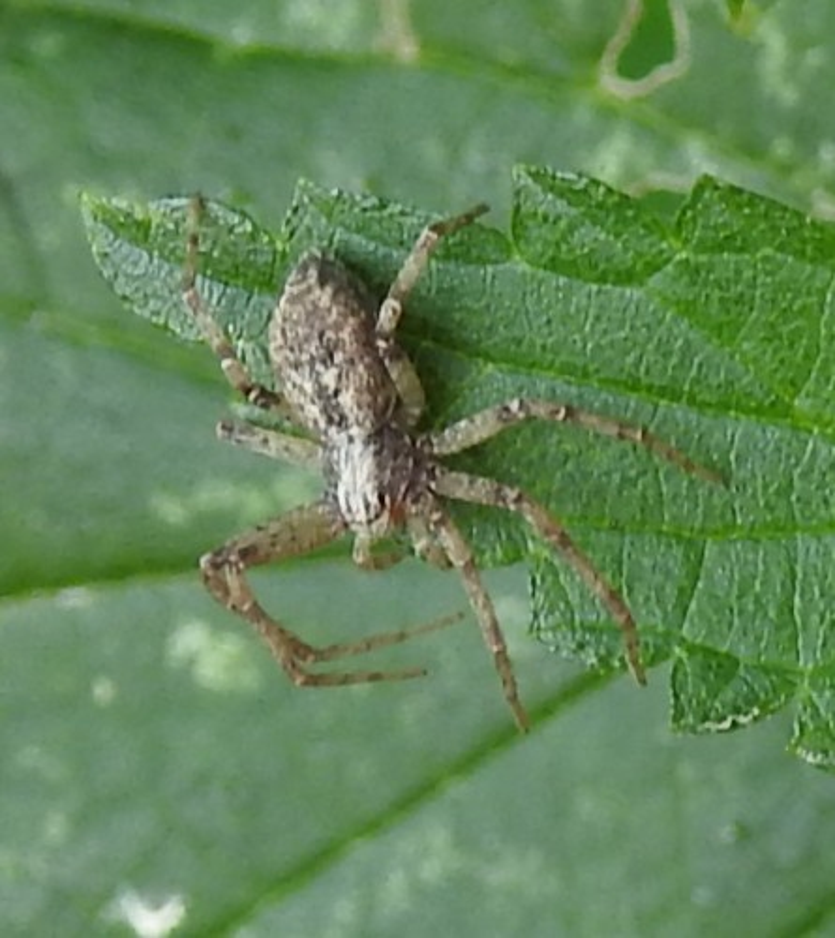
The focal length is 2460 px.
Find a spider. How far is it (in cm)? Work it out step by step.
Location: (378, 456)
Endpoints: (194, 197), (528, 726)
Apparent span = sqrt((528 - 194)**2 + (726 - 197)**2) = 626 px
Real span ~ 1.3 cm
Distance from the camera = focal length * real span / apparent span = 2460 * 1.3 / 626 = 5.1 cm
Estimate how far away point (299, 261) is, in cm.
4.4
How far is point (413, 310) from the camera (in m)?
0.046
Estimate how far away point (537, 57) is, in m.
0.052
